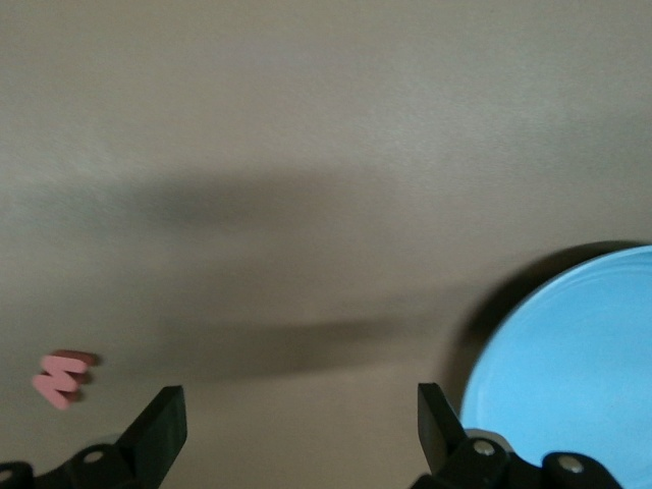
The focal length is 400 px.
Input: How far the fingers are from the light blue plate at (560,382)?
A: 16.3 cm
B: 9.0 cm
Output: A
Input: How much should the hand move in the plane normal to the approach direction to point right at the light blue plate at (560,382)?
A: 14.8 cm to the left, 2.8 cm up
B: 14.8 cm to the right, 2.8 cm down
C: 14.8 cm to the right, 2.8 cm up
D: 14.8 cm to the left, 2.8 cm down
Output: B
